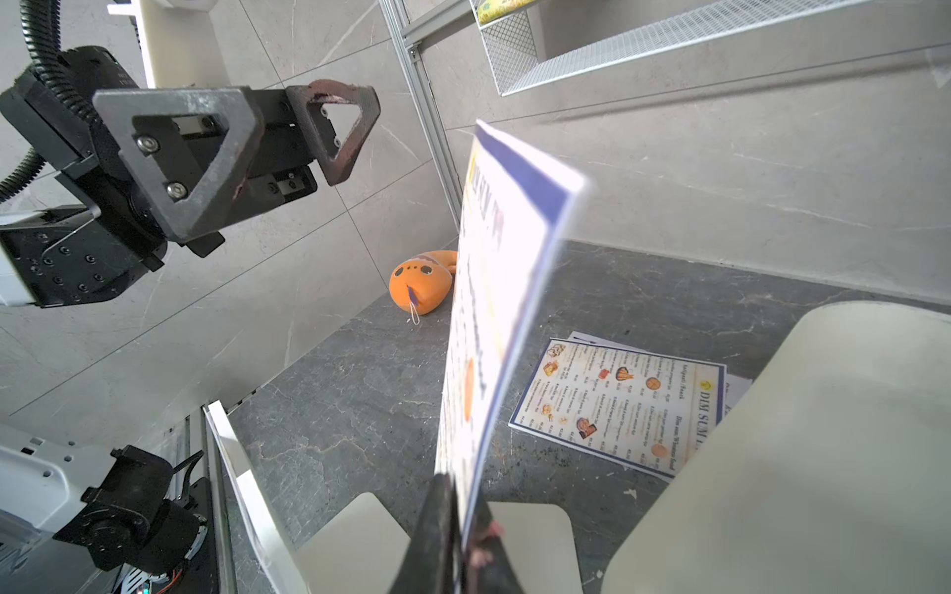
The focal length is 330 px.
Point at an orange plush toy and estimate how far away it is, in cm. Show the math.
Location: (421, 279)
Edges: (409, 259), (445, 297)
Span in the image = sqrt((445 - 409)**2 + (297 - 259)**2) = 52 px
Actual span ~ 9.6 cm
Depth = focal length * actual span / span in the image = 330 * 9.6 / 52 = 60.9 cm
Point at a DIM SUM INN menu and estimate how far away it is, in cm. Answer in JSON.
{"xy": [632, 407], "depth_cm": 37.1}
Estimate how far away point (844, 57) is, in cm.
32.3
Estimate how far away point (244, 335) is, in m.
0.711
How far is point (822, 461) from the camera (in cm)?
28.1
